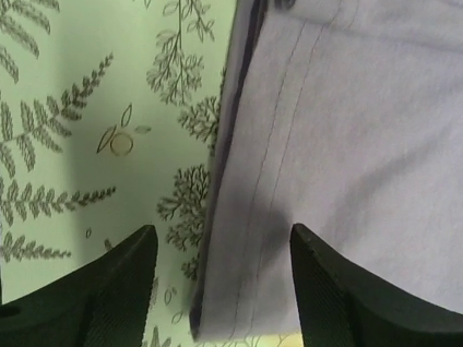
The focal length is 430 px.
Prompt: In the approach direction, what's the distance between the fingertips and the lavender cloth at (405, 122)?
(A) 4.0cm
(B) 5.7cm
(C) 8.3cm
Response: (A)

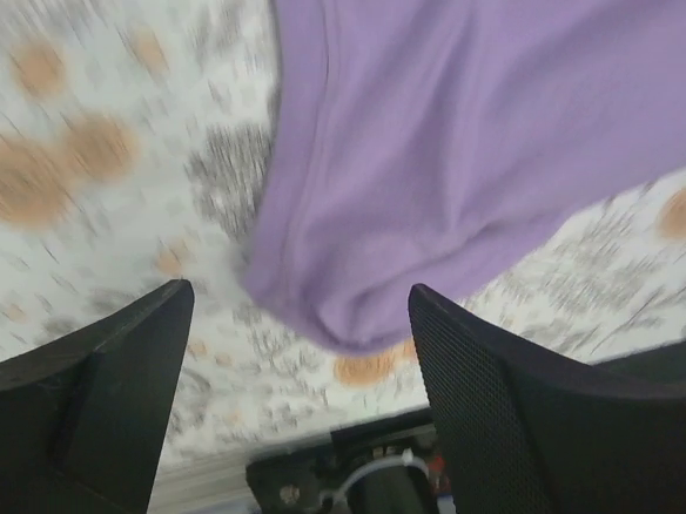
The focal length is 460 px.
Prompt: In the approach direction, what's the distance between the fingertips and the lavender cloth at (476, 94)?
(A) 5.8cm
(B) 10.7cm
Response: (B)

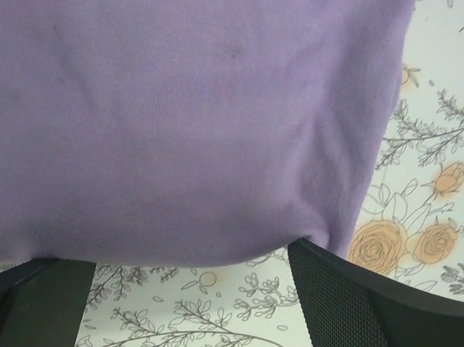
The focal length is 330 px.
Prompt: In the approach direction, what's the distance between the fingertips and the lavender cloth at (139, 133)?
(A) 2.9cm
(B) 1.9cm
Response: (A)

